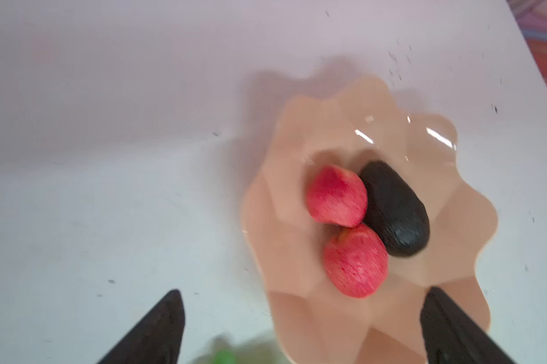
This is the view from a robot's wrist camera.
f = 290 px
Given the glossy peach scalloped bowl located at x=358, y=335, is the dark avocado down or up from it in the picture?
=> Up.
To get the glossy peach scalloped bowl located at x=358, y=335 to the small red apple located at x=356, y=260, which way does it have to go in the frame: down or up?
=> Up.
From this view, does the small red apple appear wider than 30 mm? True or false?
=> True.
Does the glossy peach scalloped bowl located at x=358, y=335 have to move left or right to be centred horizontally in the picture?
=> Left.
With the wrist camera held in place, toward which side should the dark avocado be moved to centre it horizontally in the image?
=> Left.
